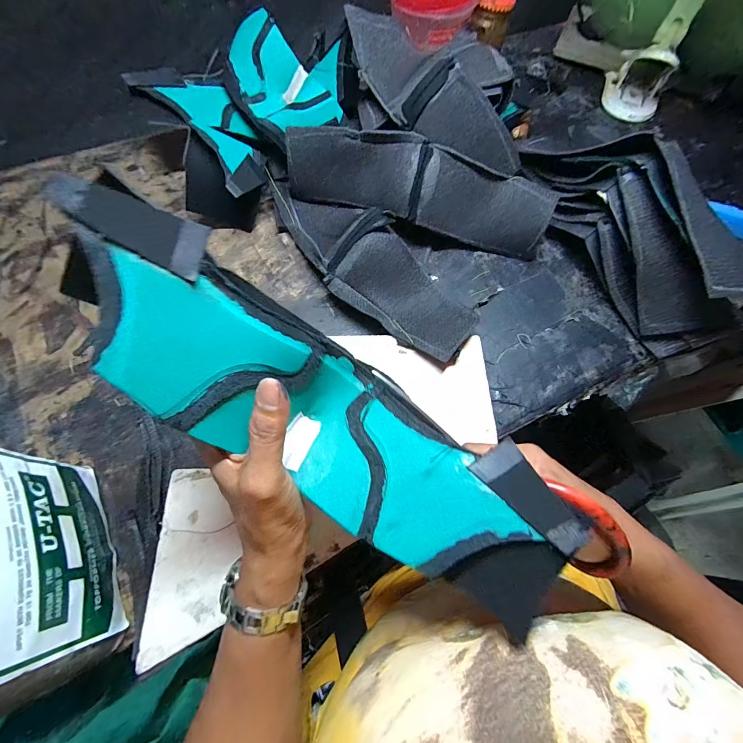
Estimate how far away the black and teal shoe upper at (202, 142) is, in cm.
44.4
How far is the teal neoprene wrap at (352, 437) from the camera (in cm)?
20.4
